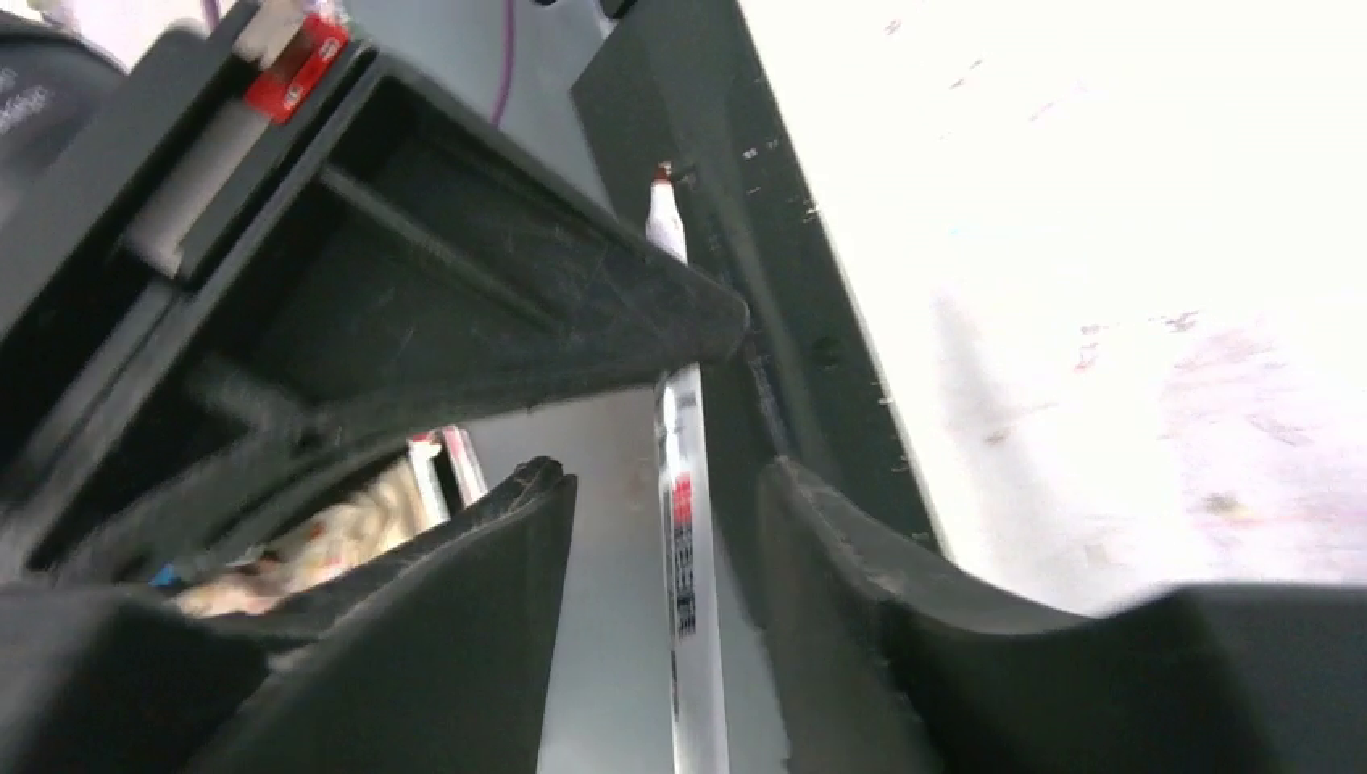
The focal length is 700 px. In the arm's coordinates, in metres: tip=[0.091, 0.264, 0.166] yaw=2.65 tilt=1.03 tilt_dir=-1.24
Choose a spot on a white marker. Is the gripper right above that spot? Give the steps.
White marker: pixel (685, 503)
Going straight down, the gripper lands at: (1010, 369)
Offset right in the picture ~ 0.013 m (as if seen from straight overhead; perspective puts the point's pixel left of the landing spot)
Offset up in the picture ~ -0.002 m
Picture right, in the arm's axes = (cos(yaw), sin(yaw)) = (cos(2.65), sin(2.65)) = (-0.882, 0.472)
Picture up, in the arm's axes = (-sin(yaw), cos(yaw)) = (-0.472, -0.882)
Move = offset right * picture right + offset up * picture up = 0.013 * (-0.882, 0.472) + (-0.002) * (-0.472, -0.882) = (-0.011, 0.008) m
New position = tip + move = (0.091, 0.264) + (-0.011, 0.008) = (0.080, 0.272) m
Distance to move = sqrt((-0.011)**2 + 0.008**2) = 0.014 m
Lined up (within 0.02 m)? 0.014 < 0.02, so yes
